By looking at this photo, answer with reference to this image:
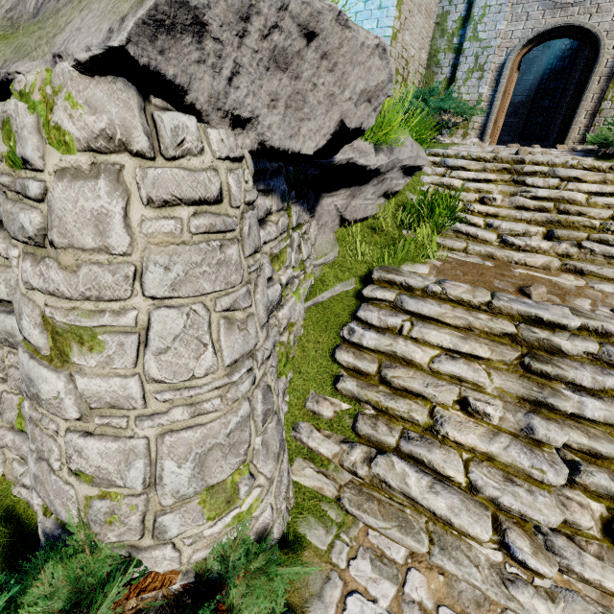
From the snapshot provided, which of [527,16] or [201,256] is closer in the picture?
[201,256]

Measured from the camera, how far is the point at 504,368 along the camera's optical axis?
12.1 ft

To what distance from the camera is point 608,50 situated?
774cm

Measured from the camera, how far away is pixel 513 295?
4.48 metres

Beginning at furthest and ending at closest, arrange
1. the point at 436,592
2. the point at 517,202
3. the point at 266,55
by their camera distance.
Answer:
the point at 517,202
the point at 436,592
the point at 266,55

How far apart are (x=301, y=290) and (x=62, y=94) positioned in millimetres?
3072

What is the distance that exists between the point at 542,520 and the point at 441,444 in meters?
0.96

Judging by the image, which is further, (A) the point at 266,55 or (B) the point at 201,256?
(A) the point at 266,55

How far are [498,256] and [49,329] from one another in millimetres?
6036

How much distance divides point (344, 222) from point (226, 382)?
13.7 ft

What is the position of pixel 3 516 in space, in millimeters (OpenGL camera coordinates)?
(-2672, -1844, -2701)

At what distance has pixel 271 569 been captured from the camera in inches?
86.4

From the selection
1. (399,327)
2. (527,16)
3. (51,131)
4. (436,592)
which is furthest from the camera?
(527,16)

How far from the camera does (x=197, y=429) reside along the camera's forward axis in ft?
6.59

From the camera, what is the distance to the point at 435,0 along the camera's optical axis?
916 cm

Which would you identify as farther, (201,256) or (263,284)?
(263,284)

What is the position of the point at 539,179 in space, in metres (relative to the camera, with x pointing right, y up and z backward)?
(4.63, 2.53, -6.11)

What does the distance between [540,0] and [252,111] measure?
1111 cm

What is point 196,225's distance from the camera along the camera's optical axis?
1847mm

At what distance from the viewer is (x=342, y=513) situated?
3080 millimetres

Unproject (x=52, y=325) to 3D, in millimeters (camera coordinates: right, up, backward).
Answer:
(-1500, -110, -1808)

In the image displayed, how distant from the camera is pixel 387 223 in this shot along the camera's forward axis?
600 centimetres

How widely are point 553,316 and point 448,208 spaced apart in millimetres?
2788
